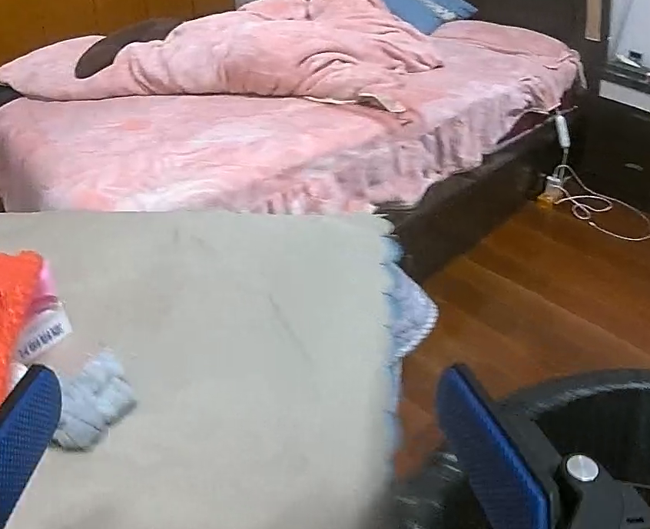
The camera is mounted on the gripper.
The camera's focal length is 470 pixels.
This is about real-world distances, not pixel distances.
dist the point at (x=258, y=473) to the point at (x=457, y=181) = 100.3 centimetres
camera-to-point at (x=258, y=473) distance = 23.3 centimetres
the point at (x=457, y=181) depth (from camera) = 111.7 centimetres
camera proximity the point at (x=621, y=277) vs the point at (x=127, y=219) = The point at (x=127, y=219)
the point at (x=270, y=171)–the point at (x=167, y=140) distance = 22.5 centimetres
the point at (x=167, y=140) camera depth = 81.5 centimetres
